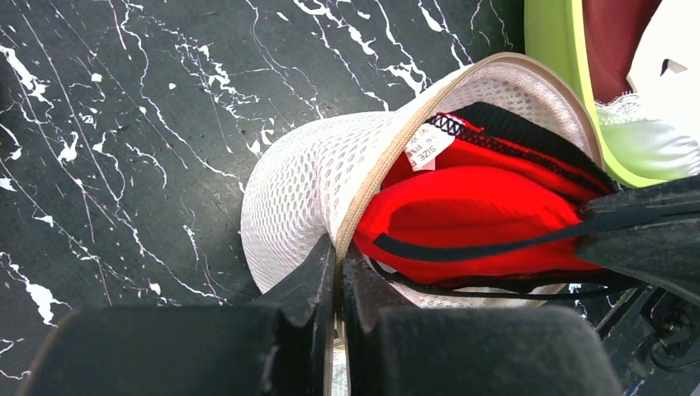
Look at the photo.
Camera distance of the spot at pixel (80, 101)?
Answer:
around 24.2 centimeters
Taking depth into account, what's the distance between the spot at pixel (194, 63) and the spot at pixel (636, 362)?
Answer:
around 50.6 centimeters
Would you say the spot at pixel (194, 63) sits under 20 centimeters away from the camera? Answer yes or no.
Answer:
no
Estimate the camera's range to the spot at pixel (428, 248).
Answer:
around 12.9 centimeters
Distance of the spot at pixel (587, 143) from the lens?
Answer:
around 17.2 centimeters
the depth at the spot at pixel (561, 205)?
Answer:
around 12.0 centimeters
